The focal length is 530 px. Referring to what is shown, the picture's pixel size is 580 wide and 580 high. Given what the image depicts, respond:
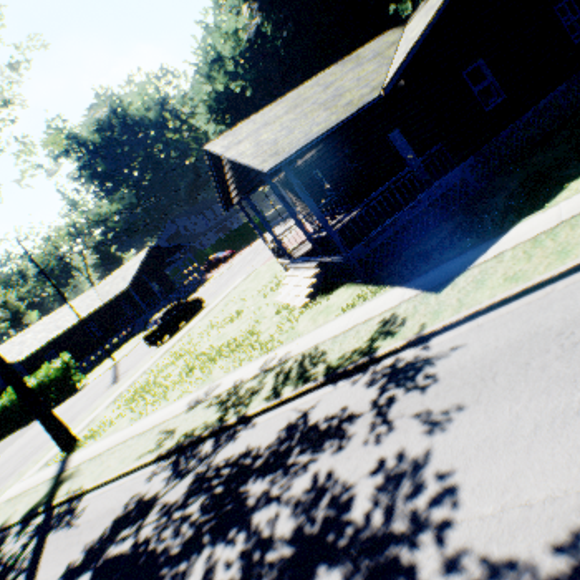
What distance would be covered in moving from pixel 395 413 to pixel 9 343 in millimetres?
55921

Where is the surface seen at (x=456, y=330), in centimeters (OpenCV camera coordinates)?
(302, 69, 942)

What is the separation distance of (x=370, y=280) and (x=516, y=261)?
6.54 meters

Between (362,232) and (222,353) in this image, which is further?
(222,353)

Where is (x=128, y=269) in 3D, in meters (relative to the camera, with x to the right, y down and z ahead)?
(-17.09, -2.77, 60.72)

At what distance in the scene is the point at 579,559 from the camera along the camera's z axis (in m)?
4.44

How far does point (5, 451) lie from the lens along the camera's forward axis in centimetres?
3903

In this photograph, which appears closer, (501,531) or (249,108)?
(501,531)

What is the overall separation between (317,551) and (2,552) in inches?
535

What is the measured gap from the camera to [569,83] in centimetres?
1755

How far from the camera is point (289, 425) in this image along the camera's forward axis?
10985 mm

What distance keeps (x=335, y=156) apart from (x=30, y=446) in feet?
77.1

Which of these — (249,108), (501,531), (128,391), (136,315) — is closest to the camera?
(501,531)

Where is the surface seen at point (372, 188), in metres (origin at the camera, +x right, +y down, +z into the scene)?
(3.82, -4.76, 23.69)

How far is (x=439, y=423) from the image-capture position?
7402 millimetres

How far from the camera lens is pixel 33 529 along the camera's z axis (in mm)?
17121

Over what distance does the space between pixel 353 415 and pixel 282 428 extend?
83.8 inches

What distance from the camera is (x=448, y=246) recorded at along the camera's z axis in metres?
13.9

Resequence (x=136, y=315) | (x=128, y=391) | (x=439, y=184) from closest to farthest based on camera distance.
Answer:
(x=439, y=184), (x=128, y=391), (x=136, y=315)

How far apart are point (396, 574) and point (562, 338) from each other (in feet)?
11.8

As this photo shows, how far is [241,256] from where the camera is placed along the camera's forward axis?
201 ft

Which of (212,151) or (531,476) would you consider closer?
(531,476)

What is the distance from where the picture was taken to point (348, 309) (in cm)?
1480
